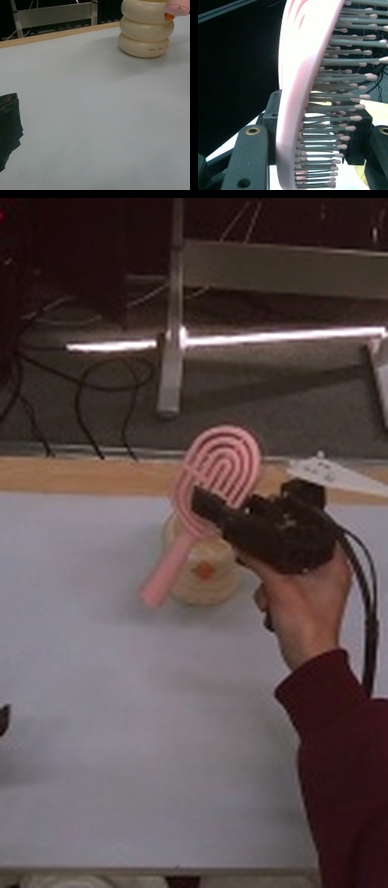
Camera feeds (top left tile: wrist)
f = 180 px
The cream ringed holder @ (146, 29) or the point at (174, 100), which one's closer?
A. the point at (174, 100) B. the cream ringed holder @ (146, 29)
A
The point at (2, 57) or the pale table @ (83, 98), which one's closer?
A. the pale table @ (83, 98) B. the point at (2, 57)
A
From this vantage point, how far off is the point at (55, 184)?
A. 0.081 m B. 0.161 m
B
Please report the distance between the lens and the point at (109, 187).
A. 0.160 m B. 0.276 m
A
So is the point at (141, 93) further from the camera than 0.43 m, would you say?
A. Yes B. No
B
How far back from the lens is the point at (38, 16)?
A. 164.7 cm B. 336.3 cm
A
